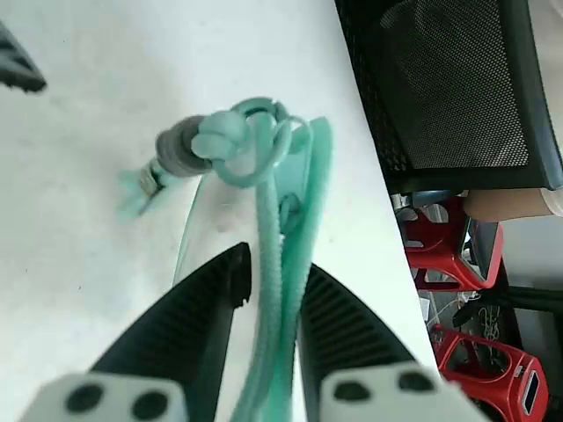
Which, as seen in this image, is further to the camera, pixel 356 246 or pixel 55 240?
pixel 356 246

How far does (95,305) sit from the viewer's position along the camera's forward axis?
30.0 centimetres

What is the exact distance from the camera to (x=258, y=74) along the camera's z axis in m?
0.417

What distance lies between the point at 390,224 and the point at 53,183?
1.326 feet

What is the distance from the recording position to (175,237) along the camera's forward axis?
344mm

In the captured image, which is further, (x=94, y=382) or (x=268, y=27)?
(x=268, y=27)

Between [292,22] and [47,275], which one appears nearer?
[47,275]

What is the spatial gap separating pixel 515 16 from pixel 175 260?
0.453m

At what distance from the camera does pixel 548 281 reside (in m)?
2.078

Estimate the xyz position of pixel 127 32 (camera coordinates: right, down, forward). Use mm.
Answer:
(-135, -148, 330)

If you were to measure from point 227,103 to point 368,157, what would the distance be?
21.5 centimetres

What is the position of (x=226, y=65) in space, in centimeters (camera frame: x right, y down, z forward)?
(-6.3, -14.4, 39.1)

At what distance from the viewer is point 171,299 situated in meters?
0.109

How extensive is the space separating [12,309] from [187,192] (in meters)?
0.153

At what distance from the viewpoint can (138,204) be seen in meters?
0.325

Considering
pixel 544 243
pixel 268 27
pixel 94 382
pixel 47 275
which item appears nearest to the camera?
pixel 94 382

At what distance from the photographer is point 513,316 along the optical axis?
2.198 m

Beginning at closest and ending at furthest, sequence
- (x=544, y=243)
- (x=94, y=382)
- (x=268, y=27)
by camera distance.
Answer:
1. (x=94, y=382)
2. (x=268, y=27)
3. (x=544, y=243)

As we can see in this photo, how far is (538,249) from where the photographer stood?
6.836 feet

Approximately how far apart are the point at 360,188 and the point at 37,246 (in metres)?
0.356

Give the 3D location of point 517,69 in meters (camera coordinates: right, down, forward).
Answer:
(0.276, -0.172, 0.483)

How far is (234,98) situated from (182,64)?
58mm

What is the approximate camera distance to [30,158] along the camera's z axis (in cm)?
28.0
